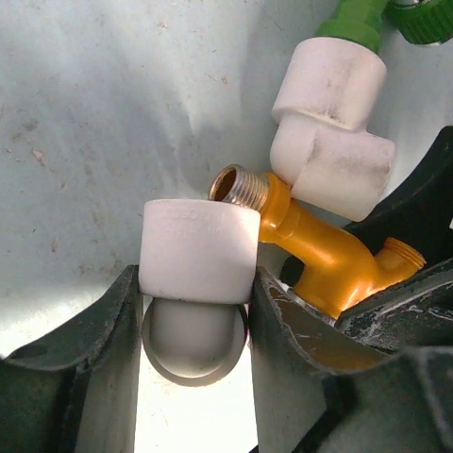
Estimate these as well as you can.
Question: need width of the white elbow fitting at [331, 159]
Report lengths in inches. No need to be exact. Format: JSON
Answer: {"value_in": 2}

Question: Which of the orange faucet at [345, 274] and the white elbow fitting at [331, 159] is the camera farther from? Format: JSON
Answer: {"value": "orange faucet"}

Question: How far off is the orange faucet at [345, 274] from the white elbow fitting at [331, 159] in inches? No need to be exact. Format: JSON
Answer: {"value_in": 2}

